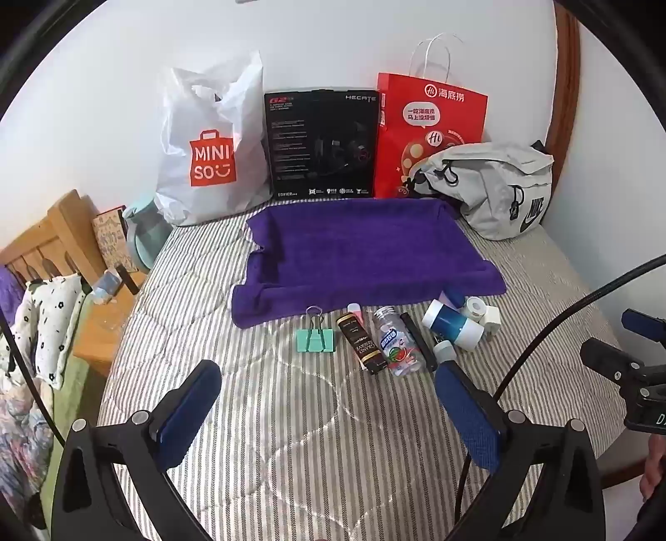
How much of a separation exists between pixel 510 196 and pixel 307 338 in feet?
1.397

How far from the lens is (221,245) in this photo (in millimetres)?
426

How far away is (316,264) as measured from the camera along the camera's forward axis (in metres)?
0.377

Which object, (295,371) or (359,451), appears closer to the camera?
(359,451)

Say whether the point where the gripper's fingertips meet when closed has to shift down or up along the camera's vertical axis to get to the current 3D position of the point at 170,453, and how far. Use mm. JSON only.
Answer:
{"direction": "down", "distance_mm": 18}

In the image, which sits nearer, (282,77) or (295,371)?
(295,371)

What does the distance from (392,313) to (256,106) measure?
0.406 m

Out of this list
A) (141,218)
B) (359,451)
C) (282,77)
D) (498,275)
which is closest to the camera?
(359,451)

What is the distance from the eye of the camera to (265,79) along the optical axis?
37.1 cm

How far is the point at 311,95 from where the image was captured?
0.358m

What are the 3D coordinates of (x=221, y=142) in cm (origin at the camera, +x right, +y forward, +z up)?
(-18.2, 35.1, 24.6)

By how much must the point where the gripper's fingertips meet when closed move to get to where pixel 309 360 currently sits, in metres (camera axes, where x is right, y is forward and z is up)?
(-0.022, 0.150, -0.047)

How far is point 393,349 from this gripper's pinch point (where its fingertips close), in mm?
152

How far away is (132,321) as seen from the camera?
0.312 metres

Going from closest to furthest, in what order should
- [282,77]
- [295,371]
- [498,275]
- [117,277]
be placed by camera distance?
[295,371] < [498,275] < [282,77] < [117,277]

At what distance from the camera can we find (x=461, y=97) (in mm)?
339

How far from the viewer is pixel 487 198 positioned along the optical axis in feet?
1.273

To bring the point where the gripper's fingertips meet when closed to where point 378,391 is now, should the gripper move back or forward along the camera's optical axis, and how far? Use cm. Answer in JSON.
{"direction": "forward", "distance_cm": 12.2}

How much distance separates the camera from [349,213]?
0.450 m

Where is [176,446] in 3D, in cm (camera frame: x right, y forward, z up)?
(-5.0, 6.1, -5.2)

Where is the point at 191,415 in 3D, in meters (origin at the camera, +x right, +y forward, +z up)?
(-0.050, 0.075, -0.046)

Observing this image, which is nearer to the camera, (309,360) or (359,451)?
(359,451)

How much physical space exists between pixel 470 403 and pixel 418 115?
1.570 feet

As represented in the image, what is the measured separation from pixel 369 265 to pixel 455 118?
34.9 centimetres

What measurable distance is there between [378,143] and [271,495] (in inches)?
22.05

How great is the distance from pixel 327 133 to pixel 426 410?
0.469 metres

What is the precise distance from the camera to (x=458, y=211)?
460 mm
